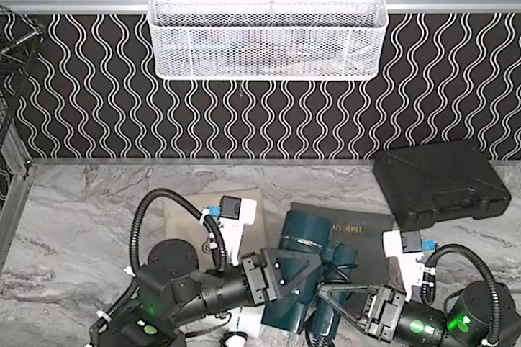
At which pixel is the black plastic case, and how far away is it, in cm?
(432, 182), 111.8 cm
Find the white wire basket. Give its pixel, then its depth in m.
(181, 46), 0.886 m
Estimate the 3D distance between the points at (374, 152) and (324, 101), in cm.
19.2
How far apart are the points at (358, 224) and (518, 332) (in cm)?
54.5
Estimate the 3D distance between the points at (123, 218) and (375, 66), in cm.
58.8
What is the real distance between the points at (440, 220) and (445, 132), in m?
0.237
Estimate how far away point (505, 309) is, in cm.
58.2
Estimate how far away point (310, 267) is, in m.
0.682
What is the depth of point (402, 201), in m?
1.089
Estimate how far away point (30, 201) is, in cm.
116.0
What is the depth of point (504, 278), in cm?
103.9
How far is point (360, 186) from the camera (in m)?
1.198
